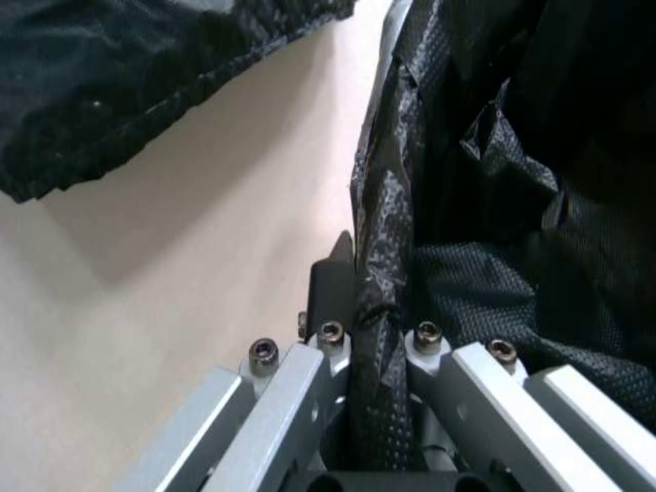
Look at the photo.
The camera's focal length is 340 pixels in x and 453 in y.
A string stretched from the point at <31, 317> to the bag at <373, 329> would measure 10 inches.
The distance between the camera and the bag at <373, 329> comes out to 4 inches.
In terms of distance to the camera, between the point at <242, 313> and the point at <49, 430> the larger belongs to the point at <242, 313>.
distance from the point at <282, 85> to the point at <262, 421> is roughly 12 inches
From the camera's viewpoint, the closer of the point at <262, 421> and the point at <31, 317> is the point at <262, 421>.
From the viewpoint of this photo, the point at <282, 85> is 13 inches away.
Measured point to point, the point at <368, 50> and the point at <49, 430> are 16 inches apart.
